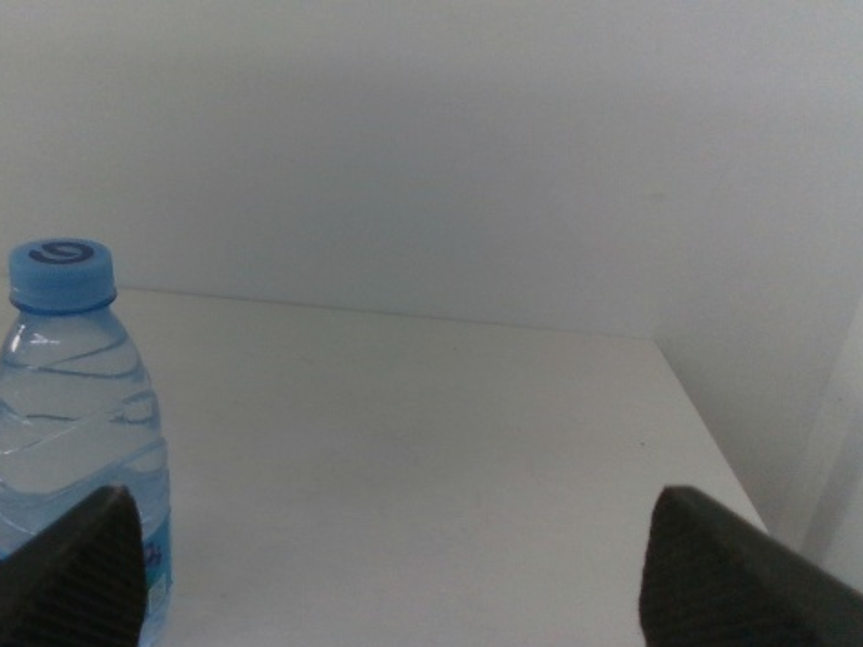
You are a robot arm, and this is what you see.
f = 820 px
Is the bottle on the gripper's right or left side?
Left.
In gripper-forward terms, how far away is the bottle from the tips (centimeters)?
Roughly 14.3 centimeters.
